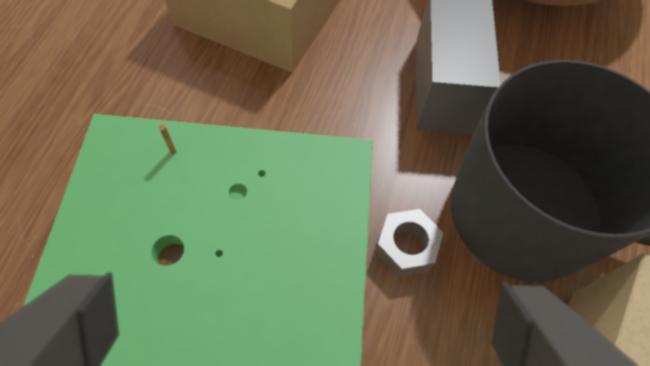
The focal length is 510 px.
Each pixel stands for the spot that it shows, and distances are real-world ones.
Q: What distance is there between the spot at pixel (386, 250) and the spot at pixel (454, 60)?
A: About 0.119 metres.
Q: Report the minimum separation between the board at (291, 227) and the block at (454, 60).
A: About 0.035 metres.
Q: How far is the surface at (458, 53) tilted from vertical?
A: About 90°.
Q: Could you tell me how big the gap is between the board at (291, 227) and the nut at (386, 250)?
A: About 0.006 metres.
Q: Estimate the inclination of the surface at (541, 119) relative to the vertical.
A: About 3°.
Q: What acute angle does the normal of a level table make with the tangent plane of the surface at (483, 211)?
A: About 2°.
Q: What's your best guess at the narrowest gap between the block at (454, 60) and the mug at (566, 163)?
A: About 0.012 metres.
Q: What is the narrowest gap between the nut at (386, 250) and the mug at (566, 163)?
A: About 0.014 metres.
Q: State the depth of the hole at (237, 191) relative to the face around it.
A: About 0.005 metres.
